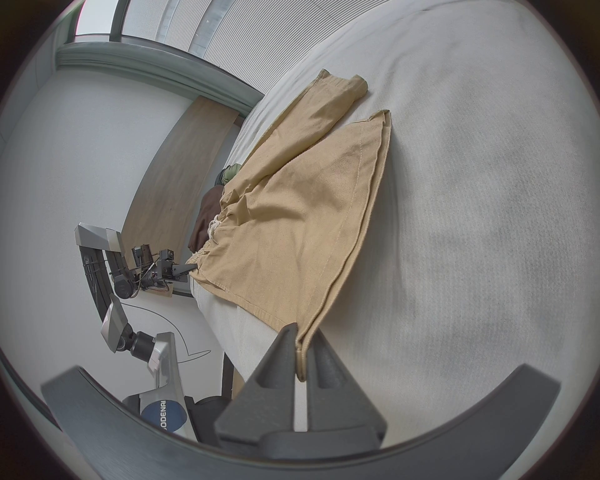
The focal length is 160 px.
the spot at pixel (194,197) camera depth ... 92.3 cm.
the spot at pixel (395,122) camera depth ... 12.7 cm.
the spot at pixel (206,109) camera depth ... 98.0 cm.
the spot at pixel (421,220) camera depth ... 9.5 cm.
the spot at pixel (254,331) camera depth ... 20.2 cm.
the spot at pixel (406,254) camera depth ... 9.7 cm.
